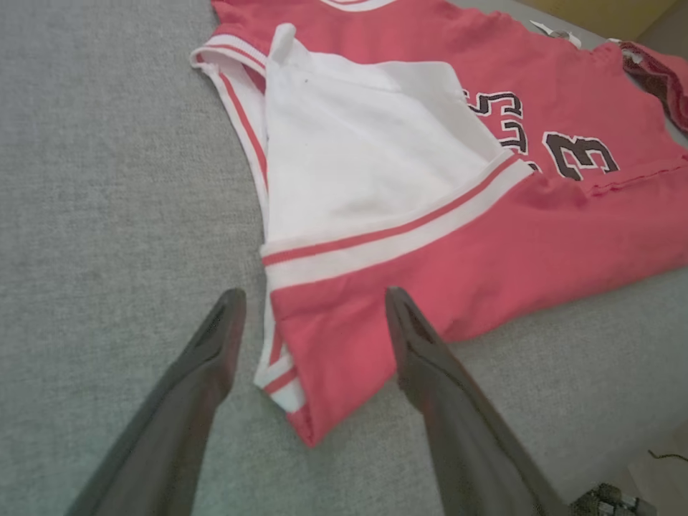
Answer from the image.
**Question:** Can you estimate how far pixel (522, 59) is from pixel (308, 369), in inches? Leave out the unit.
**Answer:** 11.8

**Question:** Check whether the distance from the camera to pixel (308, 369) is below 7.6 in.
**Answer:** yes

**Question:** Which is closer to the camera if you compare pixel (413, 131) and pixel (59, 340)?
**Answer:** pixel (59, 340)

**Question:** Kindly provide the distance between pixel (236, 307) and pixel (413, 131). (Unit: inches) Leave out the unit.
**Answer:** 5.6

